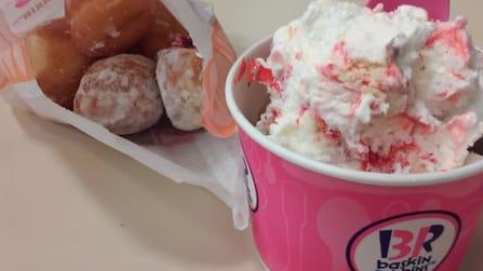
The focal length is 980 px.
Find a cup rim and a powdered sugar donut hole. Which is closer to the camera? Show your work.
Cup rim: at (380, 176), depth ≈ 30.7 cm
Powdered sugar donut hole: at (120, 94), depth ≈ 41.3 cm
Compare the depths: 30.7 < 41.3
Answer: cup rim
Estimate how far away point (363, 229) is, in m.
0.325
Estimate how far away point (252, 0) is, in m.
0.548
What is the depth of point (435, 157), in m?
0.325
